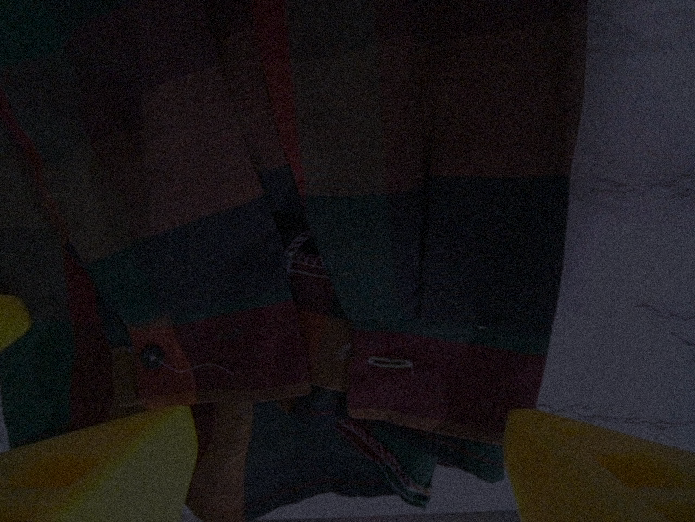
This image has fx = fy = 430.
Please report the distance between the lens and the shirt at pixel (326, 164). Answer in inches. 6
